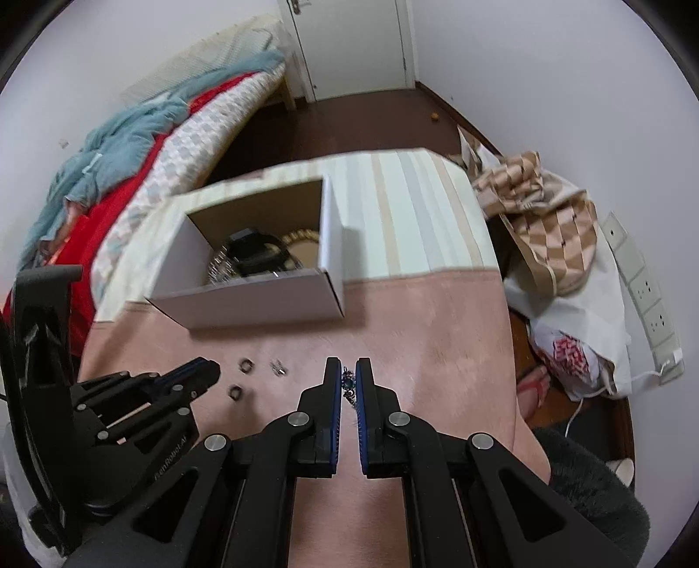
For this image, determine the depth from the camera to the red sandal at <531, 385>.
around 48.5 cm
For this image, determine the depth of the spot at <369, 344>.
around 22.3 cm
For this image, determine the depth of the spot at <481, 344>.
around 20.4 cm
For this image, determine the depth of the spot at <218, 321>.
around 24.2 cm
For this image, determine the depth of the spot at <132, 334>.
around 26.6 cm
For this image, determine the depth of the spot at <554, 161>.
around 59.6 cm
